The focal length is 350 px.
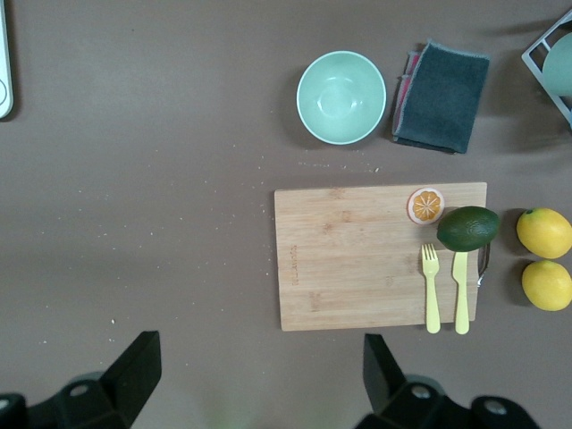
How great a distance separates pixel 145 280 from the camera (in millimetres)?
572

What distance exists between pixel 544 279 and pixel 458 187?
199mm

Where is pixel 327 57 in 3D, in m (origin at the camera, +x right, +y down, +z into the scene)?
(0.052, -0.210, 0.457)

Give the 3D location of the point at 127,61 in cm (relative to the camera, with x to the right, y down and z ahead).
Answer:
(-23.3, -22.5, 49.8)

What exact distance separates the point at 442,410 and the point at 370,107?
441 mm

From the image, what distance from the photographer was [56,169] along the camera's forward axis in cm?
52.9

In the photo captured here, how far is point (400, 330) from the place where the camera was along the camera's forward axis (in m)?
0.595

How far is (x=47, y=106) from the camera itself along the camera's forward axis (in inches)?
20.06

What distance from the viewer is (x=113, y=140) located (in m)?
0.522

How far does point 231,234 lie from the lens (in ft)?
1.823

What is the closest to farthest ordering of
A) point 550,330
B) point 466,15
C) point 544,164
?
point 466,15
point 544,164
point 550,330

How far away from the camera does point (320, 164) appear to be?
1.749ft

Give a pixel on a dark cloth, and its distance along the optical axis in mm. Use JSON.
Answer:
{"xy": [443, 96], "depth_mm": 495}

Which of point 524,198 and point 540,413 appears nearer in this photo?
point 524,198

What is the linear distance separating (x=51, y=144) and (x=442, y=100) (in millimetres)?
587

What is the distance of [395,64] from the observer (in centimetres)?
50.3

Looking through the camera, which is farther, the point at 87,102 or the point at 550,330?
the point at 550,330

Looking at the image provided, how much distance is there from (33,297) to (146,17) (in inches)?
19.06
